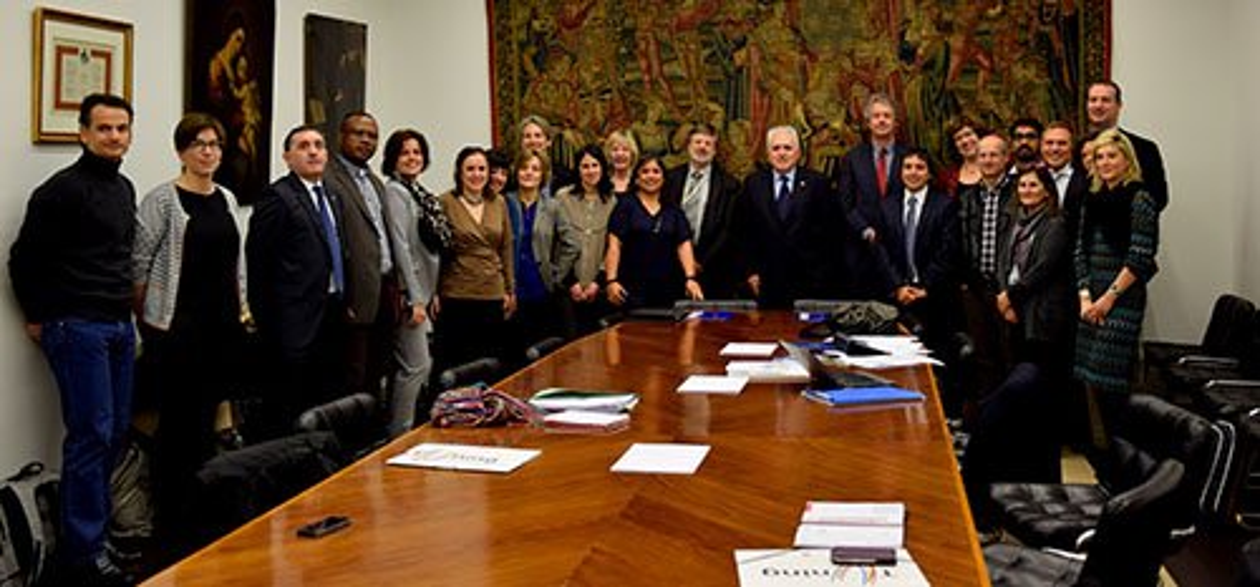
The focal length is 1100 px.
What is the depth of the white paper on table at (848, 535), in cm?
195.2
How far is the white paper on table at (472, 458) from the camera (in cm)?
264.1
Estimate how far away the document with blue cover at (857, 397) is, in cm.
322.1
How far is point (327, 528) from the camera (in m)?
2.076
